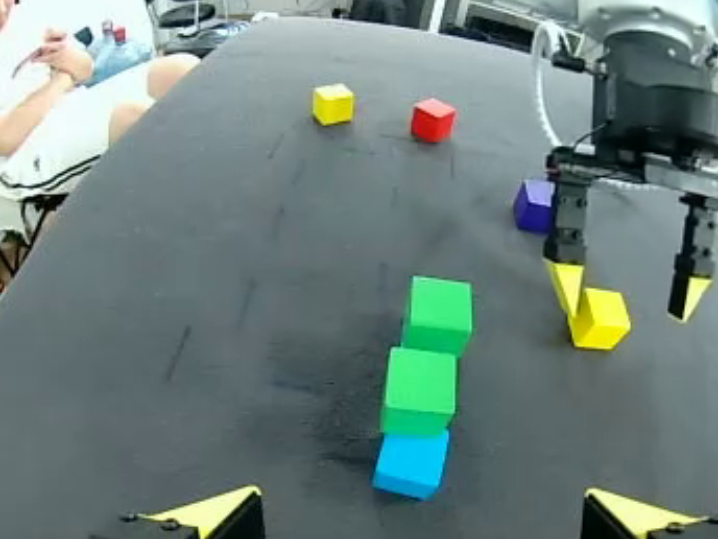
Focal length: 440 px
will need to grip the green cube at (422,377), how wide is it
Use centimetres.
3 cm
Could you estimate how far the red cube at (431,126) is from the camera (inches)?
15 in
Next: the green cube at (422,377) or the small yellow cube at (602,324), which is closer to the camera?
the green cube
